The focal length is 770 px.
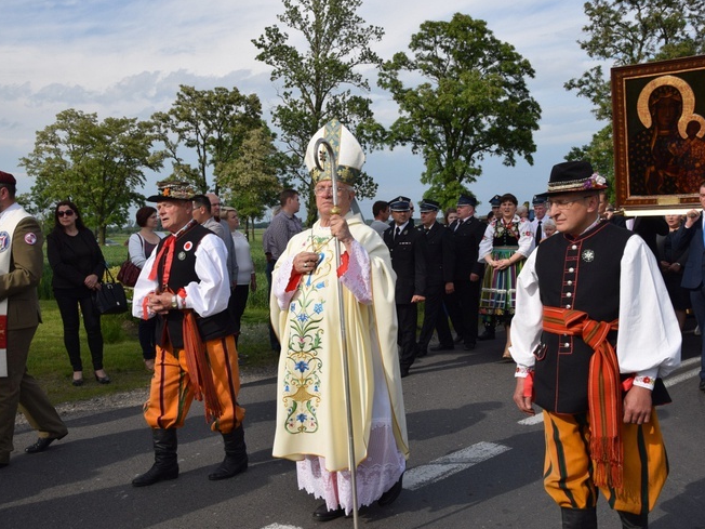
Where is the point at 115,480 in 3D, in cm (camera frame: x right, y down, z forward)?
(-163, 148, 526)

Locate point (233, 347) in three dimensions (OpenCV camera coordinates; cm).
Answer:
(-83, 58, 531)

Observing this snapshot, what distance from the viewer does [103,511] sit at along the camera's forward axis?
472 centimetres

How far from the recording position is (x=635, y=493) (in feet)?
11.1

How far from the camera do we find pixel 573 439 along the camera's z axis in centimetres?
347

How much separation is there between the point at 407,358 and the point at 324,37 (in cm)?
3352

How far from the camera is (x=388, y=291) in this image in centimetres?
456

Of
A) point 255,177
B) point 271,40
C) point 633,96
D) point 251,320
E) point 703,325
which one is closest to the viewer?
point 703,325

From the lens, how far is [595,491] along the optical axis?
11.5 ft

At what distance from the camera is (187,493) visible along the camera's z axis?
497cm

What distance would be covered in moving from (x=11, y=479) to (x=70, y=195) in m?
55.6

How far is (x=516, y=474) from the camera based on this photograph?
5.17 m

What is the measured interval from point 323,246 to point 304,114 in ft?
121

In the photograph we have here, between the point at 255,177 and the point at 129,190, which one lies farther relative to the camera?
the point at 129,190

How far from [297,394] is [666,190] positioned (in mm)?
7467

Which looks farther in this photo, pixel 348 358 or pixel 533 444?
pixel 533 444

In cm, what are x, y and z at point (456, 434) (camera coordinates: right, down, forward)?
(84, 137, 618)

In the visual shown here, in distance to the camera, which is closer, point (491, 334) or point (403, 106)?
point (491, 334)

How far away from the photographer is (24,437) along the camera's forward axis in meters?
6.44

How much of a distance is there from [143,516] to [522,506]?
2.28m

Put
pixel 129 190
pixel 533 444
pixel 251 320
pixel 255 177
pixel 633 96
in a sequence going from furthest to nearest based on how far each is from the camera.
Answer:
1. pixel 129 190
2. pixel 255 177
3. pixel 251 320
4. pixel 633 96
5. pixel 533 444

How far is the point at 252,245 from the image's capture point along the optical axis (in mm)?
57566

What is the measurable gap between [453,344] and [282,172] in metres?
40.8
